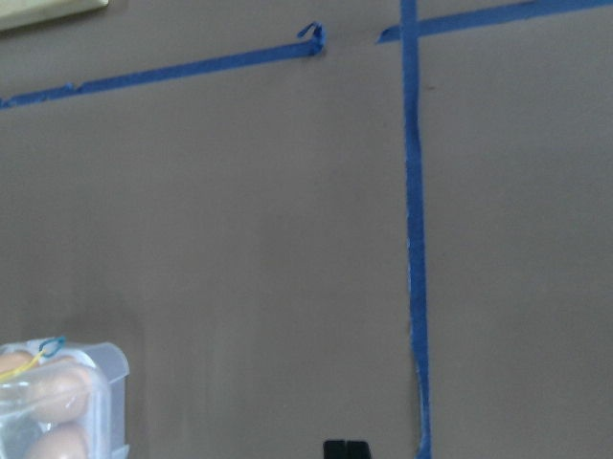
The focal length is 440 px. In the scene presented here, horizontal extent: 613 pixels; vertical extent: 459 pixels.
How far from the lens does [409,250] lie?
266mm

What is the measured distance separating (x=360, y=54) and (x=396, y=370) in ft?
0.65

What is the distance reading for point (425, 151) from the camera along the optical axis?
0.868ft

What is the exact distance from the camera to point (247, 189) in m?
0.30

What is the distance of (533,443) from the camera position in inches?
9.46

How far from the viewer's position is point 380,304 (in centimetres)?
27.0

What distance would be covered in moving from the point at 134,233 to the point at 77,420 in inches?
5.25

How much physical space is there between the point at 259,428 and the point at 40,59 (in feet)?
1.13

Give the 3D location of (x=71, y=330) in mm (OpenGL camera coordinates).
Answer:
(-187, -81, -350)

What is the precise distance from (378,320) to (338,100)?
14.1 centimetres

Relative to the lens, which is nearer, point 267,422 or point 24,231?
point 267,422

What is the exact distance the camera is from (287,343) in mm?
289

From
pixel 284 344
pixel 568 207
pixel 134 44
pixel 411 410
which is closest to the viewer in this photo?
pixel 568 207

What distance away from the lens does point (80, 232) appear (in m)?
0.35

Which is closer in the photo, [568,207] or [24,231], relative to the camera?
[568,207]

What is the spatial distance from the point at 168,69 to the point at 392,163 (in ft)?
0.60

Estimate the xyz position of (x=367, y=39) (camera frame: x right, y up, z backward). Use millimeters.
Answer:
(37, 119, -279)

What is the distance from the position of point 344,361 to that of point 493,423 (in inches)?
3.54

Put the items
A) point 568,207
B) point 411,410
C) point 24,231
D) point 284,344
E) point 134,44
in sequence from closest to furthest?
1. point 568,207
2. point 411,410
3. point 284,344
4. point 134,44
5. point 24,231

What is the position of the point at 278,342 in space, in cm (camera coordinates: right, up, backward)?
(-1.9, -7.6, -29.2)

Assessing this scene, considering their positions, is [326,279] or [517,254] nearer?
[517,254]

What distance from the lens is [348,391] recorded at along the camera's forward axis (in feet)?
0.90

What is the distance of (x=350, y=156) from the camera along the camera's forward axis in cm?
28.0
